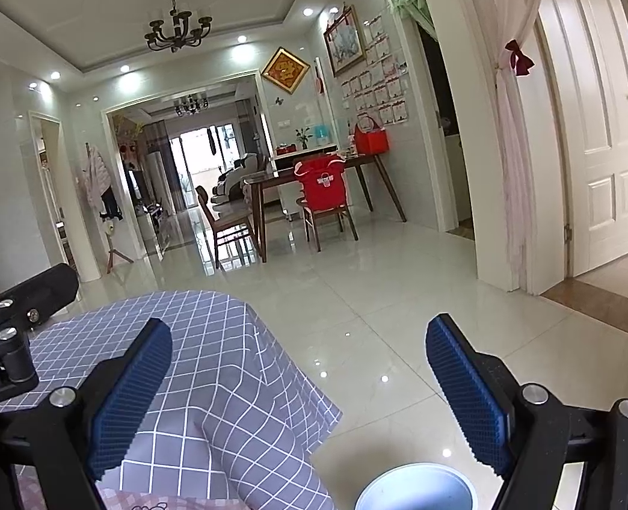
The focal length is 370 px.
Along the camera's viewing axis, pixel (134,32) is 354 centimeters out.
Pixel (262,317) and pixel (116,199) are 353 centimeters apart.
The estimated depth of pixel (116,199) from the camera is 468 centimeters.
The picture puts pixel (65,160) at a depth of 395 centimeters.
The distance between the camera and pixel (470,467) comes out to 94 centimeters.
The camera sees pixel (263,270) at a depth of 335 centimeters.
